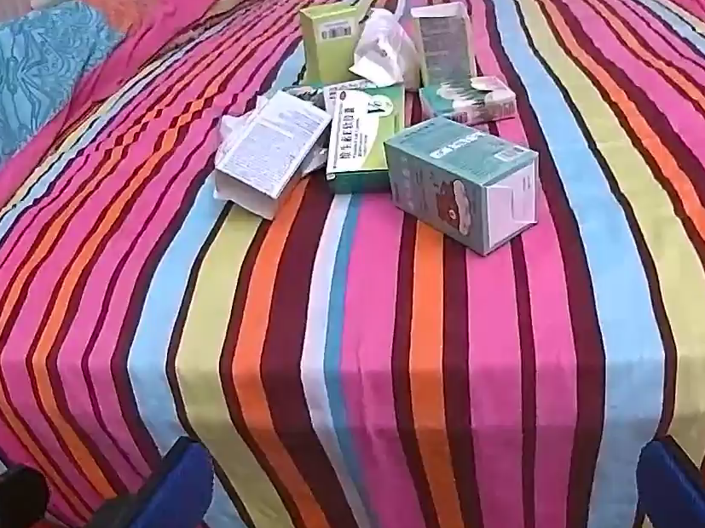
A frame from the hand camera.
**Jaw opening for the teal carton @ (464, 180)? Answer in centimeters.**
~6.3 centimeters

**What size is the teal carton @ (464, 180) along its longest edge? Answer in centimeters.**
~9.5 centimeters

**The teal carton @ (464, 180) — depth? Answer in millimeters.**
~266 millimeters

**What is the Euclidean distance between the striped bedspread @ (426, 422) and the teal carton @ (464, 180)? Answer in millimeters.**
~126 millimeters

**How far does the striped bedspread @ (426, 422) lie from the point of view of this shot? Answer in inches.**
~10.2 inches

